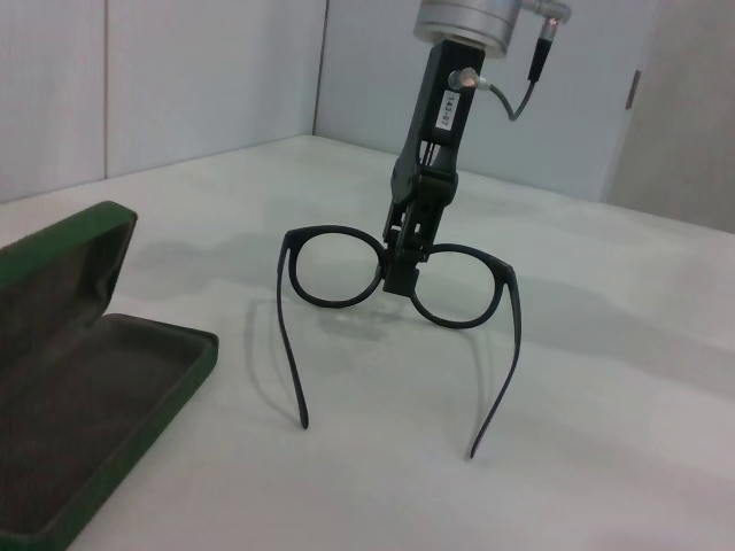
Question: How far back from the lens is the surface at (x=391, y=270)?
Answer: Depth: 41.1 cm.

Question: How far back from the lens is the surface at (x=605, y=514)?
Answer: Depth: 30.4 cm.

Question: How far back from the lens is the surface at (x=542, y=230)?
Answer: Depth: 69.2 cm.

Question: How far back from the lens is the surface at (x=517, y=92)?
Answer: Depth: 83.0 cm.

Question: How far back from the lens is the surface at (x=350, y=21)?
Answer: Depth: 87.9 cm.

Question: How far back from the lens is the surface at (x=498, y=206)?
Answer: Depth: 75.2 cm.

